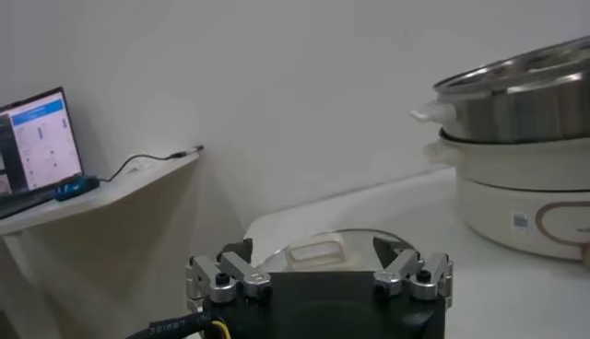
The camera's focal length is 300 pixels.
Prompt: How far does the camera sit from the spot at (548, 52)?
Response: 18.9 inches

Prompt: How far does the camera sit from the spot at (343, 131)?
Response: 28.9 inches

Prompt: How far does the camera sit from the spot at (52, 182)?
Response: 30.5 inches

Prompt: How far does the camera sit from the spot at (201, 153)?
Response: 30.8 inches

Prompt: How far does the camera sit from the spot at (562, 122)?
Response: 11.3 inches

